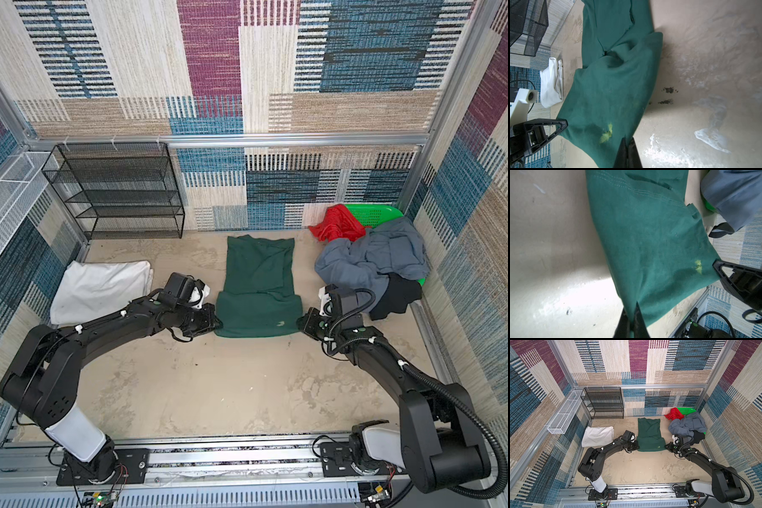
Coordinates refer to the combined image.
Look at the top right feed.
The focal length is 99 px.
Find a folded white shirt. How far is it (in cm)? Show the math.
Pixel: (552, 87)
Edge pixels: (551, 57), (552, 105)
Size in pixels = √((552 - 551)² + (105 - 57)²) = 48 px
Real size ≈ 22.8 cm
Distance from the camera = focal length · real size / size in pixels = 99 · 22.8 / 48 = 47.0 cm
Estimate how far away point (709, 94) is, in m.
0.12
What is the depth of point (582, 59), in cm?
31.8
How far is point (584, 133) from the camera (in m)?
0.21
